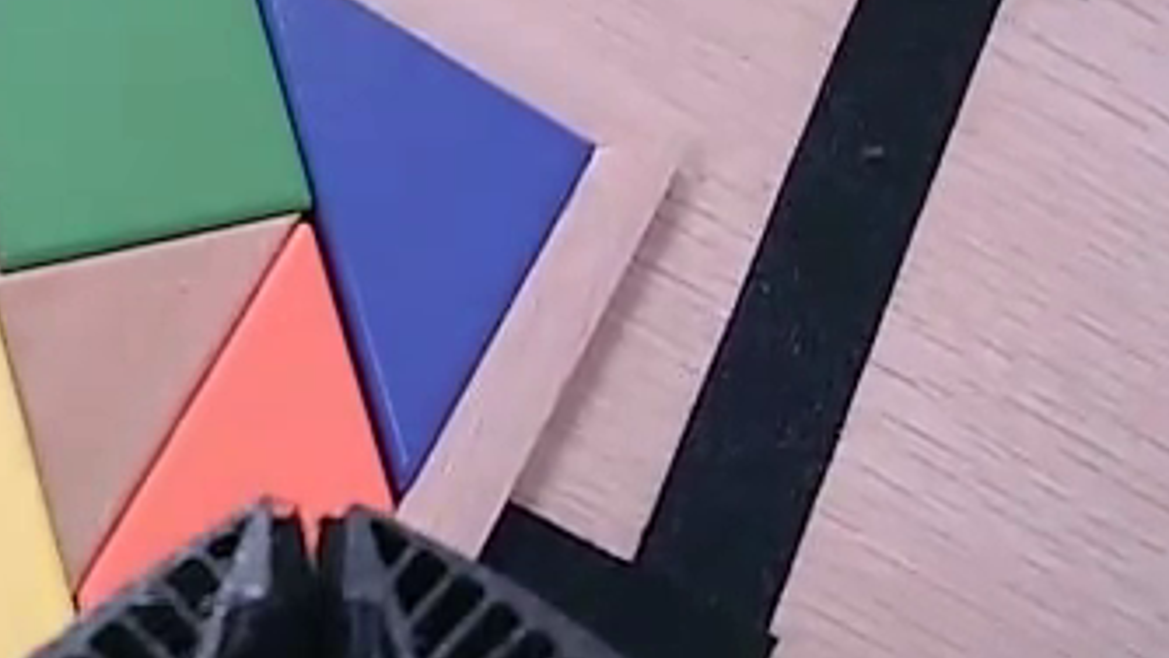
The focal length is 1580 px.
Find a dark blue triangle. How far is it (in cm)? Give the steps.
Pixel: (425, 194)
Edge pixels: (312, 221), (584, 139)
Span in the image = √((584 - 312)² + (221 - 139)²) = 284 px
True span ≈ 3.5 cm
Depth = focal length · true span / span in the image = 1580 · 3.5 / 284 = 19.5 cm
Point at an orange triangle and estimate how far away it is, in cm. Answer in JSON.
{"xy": [253, 418], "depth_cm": 17.3}
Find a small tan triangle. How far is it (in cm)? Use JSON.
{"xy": [124, 369], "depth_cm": 17.1}
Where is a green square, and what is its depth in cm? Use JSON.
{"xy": [113, 96], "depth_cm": 17.9}
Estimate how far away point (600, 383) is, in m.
0.192
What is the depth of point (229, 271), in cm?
17.7
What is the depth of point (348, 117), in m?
0.185
